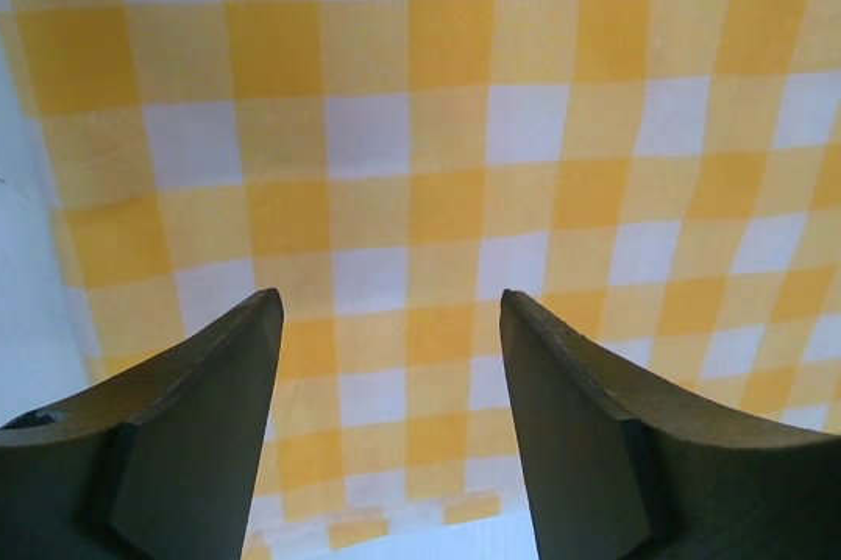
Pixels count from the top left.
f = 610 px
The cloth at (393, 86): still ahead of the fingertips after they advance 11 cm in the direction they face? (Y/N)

N

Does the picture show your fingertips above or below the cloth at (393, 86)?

below

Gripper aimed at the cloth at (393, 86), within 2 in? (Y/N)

Y

